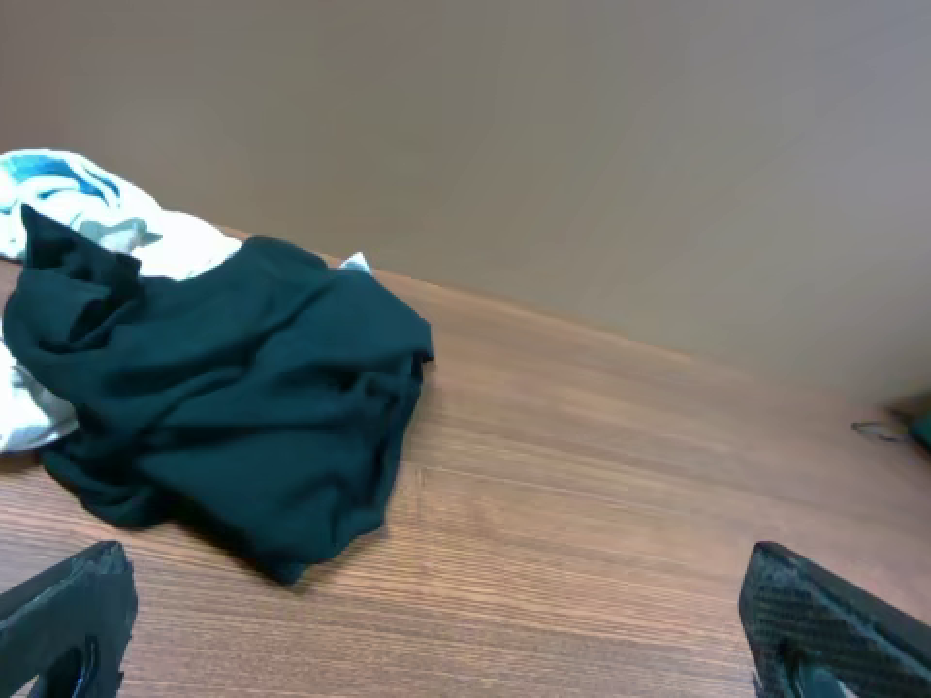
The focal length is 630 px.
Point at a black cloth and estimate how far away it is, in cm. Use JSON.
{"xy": [237, 371], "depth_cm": 32.2}
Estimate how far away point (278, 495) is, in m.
0.28
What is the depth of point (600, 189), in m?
0.59
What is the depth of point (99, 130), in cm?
54.1
